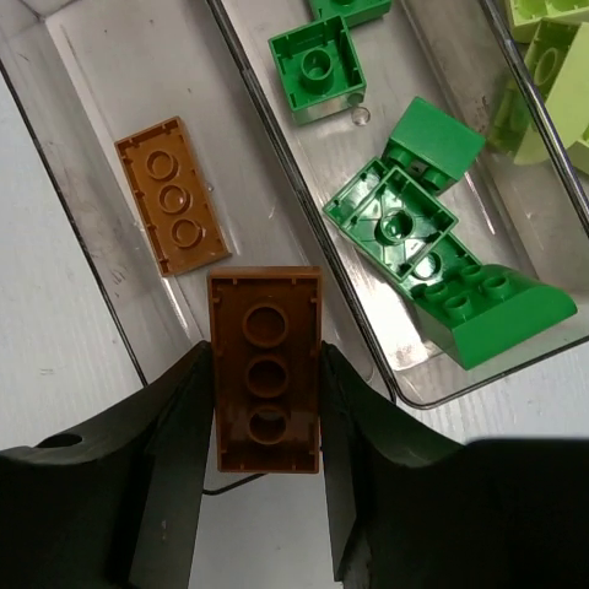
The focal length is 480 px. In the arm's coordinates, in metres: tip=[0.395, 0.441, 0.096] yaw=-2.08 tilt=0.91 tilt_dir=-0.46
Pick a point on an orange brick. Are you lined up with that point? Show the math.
Orange brick: at (264, 356)
Spot straight below the gripper: (268, 355)
Error right in the image ≈ 0.000 m
Error up in the image ≈ 0.001 m
Image right, in the arm's axes = (cos(yaw), sin(yaw)) = (cos(-2.08), sin(-2.08)) = (-0.487, -0.873)
Image up, in the arm's axes = (-sin(yaw), cos(yaw)) = (0.873, -0.487)
Move = error right × image right + error up × image up = 0.000 × (-0.487, -0.873) + 0.001 × (0.873, -0.487) = (0.001, 0.000) m
Target = tip + move = (0.395, 0.441) + (0.001, 0.000) = (0.396, 0.441) m
Distance to move = √(0.001² + 0.000²) = 0.001 m
Lined up (within 0.02 m)? 0.001 < 0.02, so yes
